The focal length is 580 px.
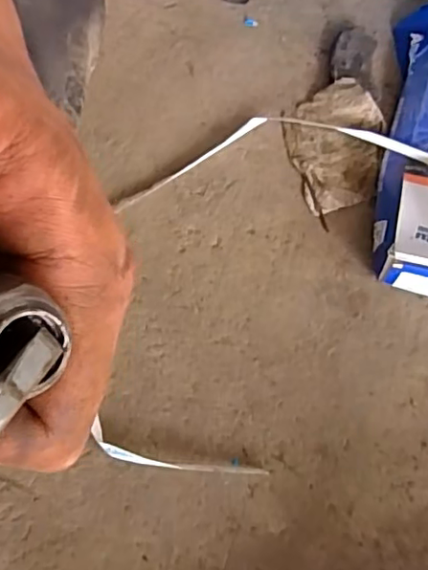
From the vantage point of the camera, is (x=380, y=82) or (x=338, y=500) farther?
(x=380, y=82)

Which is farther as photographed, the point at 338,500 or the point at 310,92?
the point at 310,92

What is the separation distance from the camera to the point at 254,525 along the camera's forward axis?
1.812 feet

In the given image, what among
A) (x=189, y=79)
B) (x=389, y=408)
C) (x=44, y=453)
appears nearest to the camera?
(x=44, y=453)

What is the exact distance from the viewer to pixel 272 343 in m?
0.617

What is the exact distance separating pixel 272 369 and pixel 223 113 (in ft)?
1.050

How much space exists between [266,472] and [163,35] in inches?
21.58

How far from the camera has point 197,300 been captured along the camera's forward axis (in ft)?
2.068

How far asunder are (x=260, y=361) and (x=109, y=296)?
500mm

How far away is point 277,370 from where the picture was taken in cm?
60.8

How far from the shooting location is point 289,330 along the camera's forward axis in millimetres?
622

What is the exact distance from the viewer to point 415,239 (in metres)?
0.623

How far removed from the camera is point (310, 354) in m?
0.616

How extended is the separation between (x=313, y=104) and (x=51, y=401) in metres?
0.675

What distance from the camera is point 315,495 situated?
1.870 ft

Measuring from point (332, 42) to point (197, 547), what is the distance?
621 millimetres

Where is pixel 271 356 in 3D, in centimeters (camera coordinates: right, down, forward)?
(5.8, 7.6, 61.3)

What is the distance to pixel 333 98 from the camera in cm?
72.2

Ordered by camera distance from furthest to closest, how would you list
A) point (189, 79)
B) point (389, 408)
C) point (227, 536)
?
point (189, 79)
point (389, 408)
point (227, 536)

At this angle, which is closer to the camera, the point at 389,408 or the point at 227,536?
the point at 227,536

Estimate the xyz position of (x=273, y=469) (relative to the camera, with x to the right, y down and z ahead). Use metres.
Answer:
(0.057, 0.183, 0.572)

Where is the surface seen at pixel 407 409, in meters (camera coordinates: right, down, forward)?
(0.196, 0.130, 0.605)
